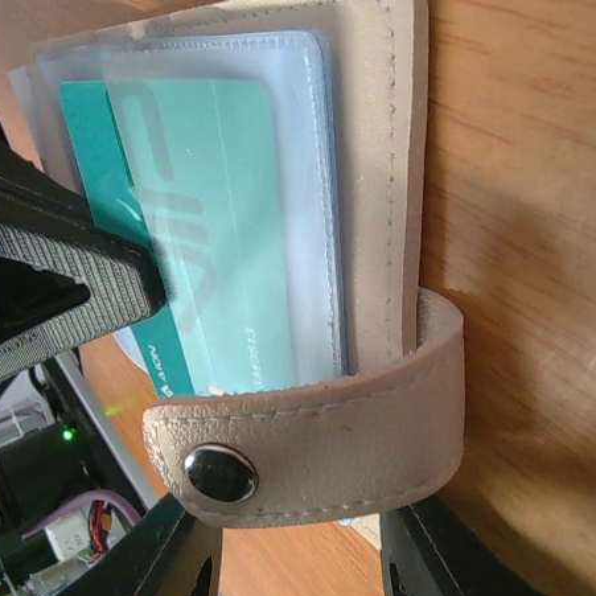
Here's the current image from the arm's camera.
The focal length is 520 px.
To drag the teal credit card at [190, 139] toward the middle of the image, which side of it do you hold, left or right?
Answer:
right
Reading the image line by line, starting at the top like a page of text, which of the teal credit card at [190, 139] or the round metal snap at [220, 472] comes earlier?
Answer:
the teal credit card
